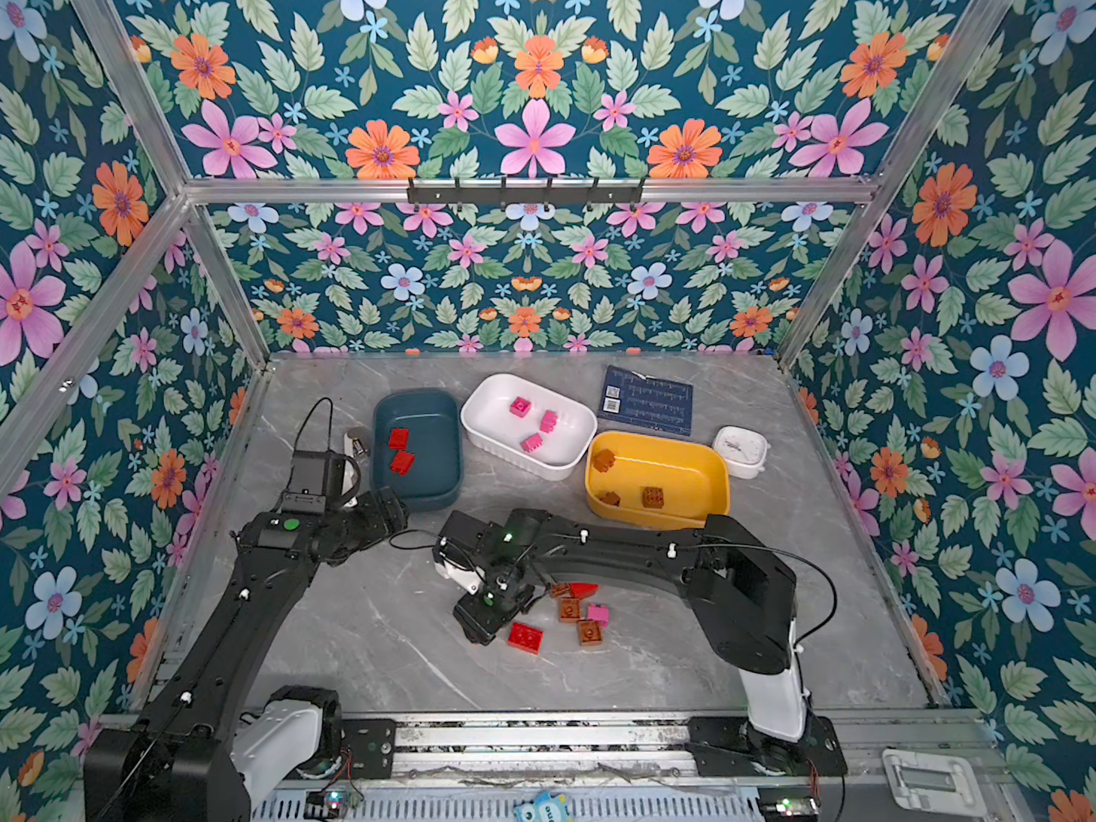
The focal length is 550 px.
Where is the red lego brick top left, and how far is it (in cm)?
(402, 465), 103.4 cm
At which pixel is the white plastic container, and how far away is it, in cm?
(556, 449), 106.4 cm
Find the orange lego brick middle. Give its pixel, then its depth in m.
(569, 611), 0.864 m
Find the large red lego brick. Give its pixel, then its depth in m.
(522, 637), 0.839 m
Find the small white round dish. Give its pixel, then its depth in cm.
(744, 451), 102.4 cm
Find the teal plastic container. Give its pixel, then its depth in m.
(434, 464), 1.034 m
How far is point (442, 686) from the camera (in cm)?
80.8
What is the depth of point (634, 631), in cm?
85.5
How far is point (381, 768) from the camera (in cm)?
73.8
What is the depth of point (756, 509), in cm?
99.2
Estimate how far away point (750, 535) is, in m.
0.52
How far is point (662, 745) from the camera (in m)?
0.76
